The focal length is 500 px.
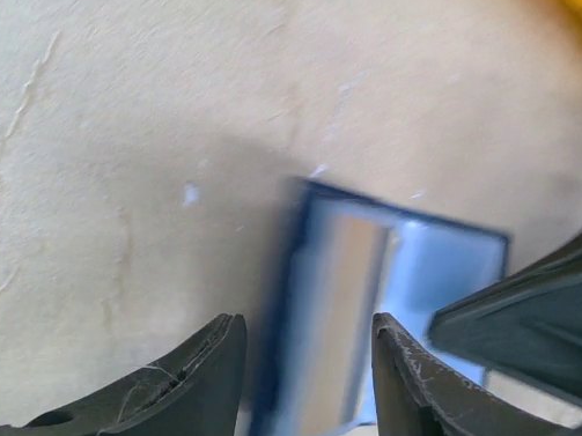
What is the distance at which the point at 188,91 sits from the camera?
183 millimetres

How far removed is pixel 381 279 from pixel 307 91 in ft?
0.280

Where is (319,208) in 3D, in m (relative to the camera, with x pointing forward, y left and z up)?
(0.204, -0.012, 0.004)

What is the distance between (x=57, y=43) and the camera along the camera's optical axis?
6.44 inches

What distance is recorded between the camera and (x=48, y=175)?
16.5cm

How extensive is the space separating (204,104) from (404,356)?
122 mm

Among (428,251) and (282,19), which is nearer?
(282,19)

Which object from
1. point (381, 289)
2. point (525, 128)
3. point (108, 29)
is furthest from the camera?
point (525, 128)

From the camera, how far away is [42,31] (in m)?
0.162

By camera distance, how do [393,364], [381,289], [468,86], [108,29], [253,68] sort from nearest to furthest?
[393,364]
[108,29]
[253,68]
[381,289]
[468,86]

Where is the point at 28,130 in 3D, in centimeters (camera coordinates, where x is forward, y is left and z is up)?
(16.2, 8.1, 2.7)

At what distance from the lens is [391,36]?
0.720 feet

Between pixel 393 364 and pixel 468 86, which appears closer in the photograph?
pixel 393 364

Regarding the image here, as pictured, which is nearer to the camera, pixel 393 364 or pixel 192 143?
pixel 393 364

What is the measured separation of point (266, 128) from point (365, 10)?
0.069 m

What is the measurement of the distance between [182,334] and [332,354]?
0.204 feet

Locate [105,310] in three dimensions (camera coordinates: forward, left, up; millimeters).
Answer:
(176, 64, -32)

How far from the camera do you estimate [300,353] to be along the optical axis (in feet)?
0.658

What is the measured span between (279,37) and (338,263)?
0.092m

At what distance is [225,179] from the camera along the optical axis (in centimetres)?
19.2

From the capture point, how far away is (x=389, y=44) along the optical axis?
219mm

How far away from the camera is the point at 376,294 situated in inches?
8.50

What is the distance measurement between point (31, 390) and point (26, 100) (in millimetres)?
93
